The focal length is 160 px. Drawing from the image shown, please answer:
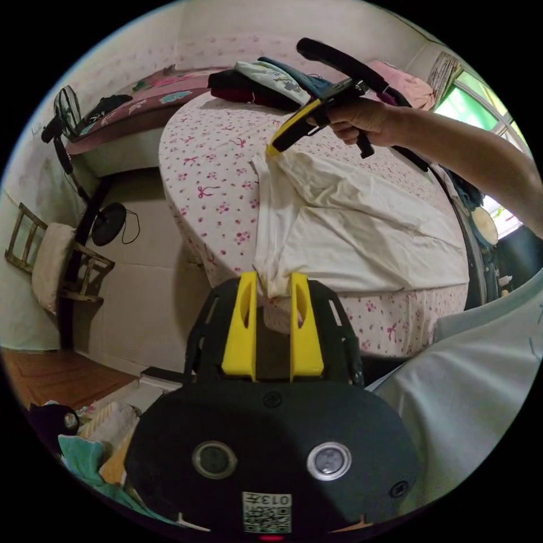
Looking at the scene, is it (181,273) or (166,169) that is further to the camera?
(181,273)

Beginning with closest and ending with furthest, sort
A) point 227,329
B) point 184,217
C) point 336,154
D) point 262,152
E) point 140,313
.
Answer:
1. point 227,329
2. point 184,217
3. point 262,152
4. point 336,154
5. point 140,313

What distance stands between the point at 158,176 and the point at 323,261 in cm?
148.4

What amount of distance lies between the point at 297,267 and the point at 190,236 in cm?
14.3

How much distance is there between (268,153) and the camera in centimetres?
22.3

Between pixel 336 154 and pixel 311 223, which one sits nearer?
pixel 311 223

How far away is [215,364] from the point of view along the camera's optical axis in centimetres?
6.1

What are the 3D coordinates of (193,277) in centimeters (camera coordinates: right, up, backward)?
(-46.1, -3.4, -87.3)

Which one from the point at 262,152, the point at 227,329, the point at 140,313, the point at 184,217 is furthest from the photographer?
the point at 140,313

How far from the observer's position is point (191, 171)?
19.9cm

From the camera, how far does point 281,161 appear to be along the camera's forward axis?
0.742ft

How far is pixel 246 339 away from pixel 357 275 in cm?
17.2

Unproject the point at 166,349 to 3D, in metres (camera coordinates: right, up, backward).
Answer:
(-0.604, -0.440, -0.730)

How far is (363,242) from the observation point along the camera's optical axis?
0.21 meters

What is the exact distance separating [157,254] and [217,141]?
898 mm

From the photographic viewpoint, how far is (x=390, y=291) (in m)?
0.20

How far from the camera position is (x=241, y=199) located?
19.7 centimetres

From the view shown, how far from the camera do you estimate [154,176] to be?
3.212 ft

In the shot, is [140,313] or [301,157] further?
[140,313]

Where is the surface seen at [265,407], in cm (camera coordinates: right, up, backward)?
(-0.2, -4.5, -4.2)

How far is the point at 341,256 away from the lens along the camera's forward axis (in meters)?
0.20

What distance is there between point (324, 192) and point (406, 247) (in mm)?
190

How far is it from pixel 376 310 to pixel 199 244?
0.25 meters
